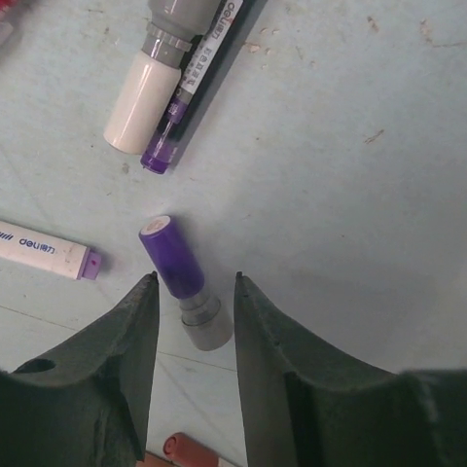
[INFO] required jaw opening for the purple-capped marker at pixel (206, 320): 0.5 inches
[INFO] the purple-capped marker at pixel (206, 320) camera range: 6.5 inches
